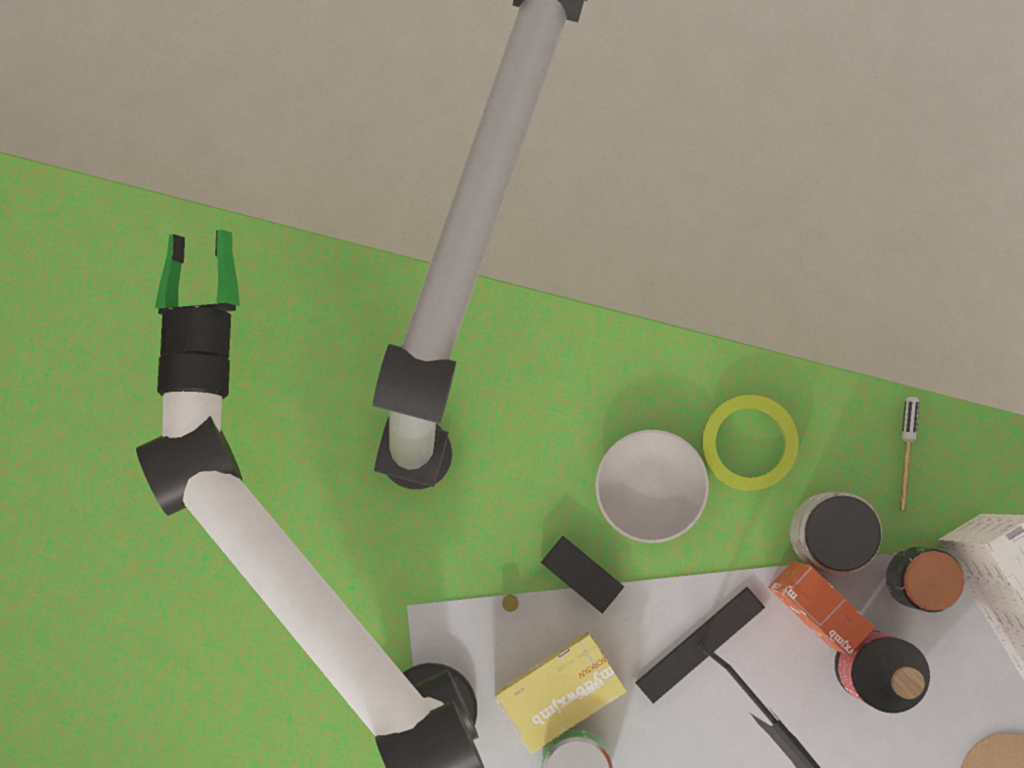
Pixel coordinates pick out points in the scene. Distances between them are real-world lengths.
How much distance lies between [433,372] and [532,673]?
519 millimetres

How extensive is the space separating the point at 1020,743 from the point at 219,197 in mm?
1312

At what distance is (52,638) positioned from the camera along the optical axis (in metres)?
2.967

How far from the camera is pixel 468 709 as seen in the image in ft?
9.598

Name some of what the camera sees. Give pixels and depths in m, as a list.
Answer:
- jar (836,532): 2.835 m
- box (559,692): 2.886 m

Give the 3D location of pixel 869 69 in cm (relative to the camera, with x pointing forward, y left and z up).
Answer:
(362.5, -47.4, 41.7)

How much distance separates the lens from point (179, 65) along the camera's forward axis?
362.7 centimetres

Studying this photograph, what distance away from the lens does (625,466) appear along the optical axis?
296.8 cm

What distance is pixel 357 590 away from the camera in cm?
296.9

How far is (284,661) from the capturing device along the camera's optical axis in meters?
2.966

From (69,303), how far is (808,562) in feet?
2.781

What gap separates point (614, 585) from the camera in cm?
293.9

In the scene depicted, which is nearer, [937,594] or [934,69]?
[937,594]

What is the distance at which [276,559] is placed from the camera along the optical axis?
8.837 ft

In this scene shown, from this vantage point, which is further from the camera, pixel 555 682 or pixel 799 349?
pixel 799 349

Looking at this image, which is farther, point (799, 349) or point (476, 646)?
point (799, 349)

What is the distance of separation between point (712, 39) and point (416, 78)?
396 mm

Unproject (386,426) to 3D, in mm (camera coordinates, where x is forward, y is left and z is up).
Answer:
(2803, 129, -44)
